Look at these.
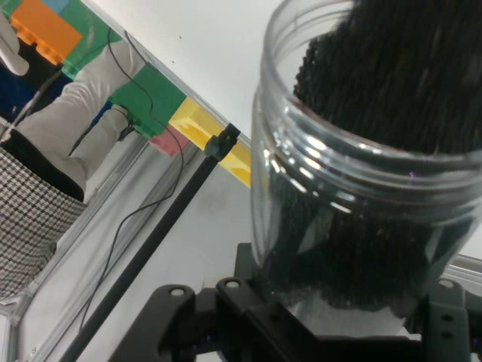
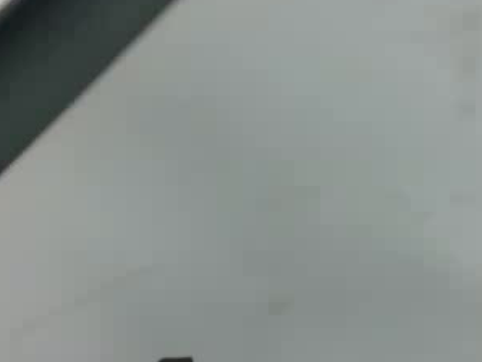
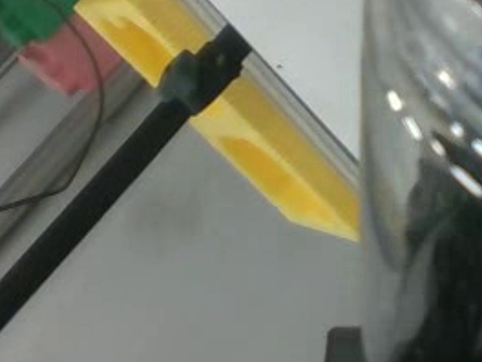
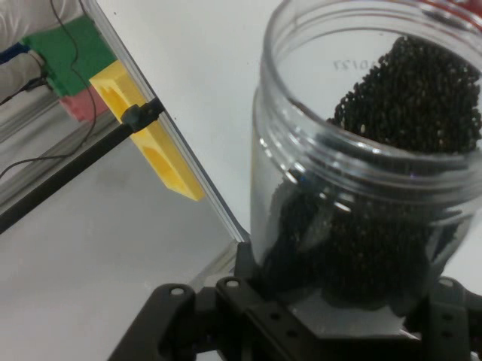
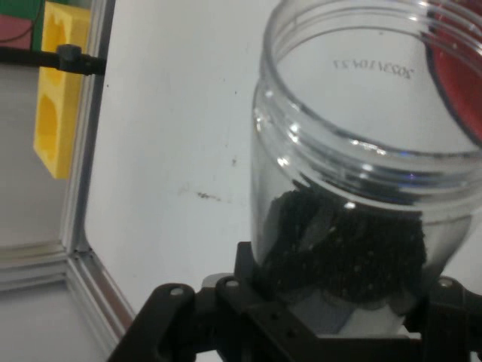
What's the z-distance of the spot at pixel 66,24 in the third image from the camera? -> 2.28 m
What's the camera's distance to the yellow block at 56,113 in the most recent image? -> 0.87 m
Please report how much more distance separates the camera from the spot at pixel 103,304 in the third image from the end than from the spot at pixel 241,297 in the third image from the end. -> 0.24 m
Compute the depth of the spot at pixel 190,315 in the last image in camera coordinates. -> 0.13 m
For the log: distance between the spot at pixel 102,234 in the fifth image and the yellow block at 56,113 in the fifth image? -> 0.34 m
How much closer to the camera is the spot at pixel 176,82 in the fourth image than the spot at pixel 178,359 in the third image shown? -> 0.91 m
